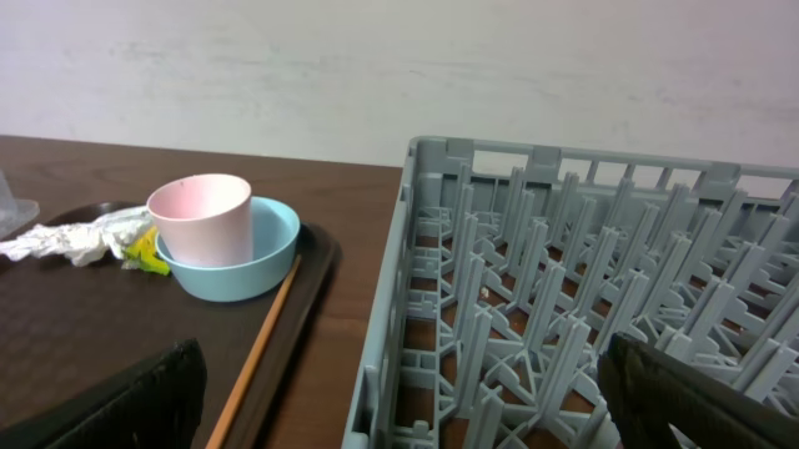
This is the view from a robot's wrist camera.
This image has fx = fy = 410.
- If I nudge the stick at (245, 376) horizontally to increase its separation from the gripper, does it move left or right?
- Left
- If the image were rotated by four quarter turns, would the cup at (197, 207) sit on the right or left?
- Left
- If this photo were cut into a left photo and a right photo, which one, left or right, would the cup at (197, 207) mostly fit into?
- Left
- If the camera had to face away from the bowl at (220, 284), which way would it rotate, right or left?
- Right
